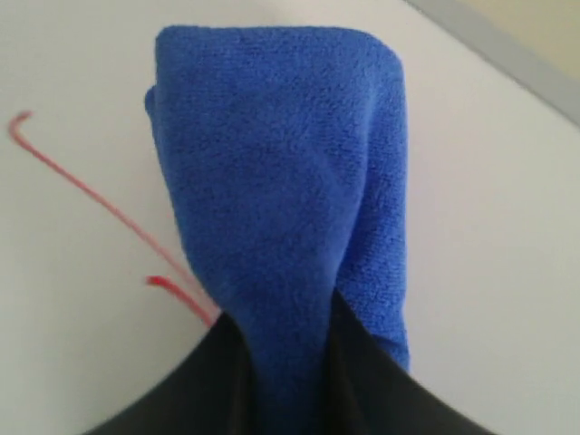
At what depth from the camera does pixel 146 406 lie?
6.4 cm

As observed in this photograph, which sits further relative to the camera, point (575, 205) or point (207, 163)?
point (575, 205)

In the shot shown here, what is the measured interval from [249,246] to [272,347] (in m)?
0.020

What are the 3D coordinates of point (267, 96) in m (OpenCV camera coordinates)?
(-0.005, -0.023, 0.101)

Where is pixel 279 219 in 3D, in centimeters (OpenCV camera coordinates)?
(-0.2, 0.4, 9.4)

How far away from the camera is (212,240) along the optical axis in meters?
0.094

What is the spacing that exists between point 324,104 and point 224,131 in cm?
2.4

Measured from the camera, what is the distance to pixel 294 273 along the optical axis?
9.1 cm

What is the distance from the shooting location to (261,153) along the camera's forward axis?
98 mm

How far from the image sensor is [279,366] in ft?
0.290

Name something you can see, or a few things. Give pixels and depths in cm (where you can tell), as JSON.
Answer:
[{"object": "marker", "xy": [93, 192]}, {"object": "blue cloth", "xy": [282, 181], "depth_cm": 9.7}]

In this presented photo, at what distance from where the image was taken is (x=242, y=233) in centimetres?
9.3

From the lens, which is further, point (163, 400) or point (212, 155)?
point (212, 155)

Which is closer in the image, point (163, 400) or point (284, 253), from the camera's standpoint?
point (163, 400)

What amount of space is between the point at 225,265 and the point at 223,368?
2.2 cm

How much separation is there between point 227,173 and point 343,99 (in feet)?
0.106

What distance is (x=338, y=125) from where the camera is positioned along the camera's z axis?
10.3 cm

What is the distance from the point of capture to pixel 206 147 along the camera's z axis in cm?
9.8
